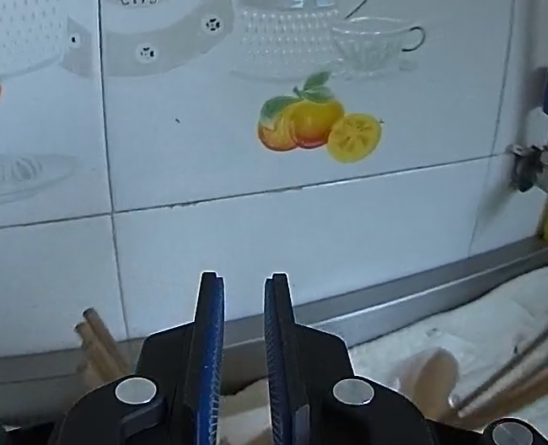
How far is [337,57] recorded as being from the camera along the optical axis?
1.107 feet

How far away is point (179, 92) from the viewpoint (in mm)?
305

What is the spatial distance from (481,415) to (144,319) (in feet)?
0.81

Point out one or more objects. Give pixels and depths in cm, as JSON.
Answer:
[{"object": "wooden spoon", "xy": [433, 377], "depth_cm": 34.1}]

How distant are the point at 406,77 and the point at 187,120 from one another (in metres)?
0.17

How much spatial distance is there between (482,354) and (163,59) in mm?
438

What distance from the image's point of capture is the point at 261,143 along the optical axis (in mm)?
345

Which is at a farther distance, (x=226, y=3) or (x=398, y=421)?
(x=226, y=3)

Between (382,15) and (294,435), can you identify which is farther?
(382,15)

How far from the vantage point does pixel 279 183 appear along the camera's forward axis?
1.202 ft

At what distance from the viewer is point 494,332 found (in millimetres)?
514

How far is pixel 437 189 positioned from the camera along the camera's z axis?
1.430 feet

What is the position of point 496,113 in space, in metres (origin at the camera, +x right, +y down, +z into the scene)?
(0.198, -0.092, 0.425)

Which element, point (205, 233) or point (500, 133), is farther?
point (500, 133)

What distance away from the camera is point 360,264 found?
1.439 ft

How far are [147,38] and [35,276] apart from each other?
6.88 inches

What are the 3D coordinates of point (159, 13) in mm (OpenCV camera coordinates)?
(-66, -119, 277)

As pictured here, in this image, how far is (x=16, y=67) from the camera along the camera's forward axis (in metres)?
0.26
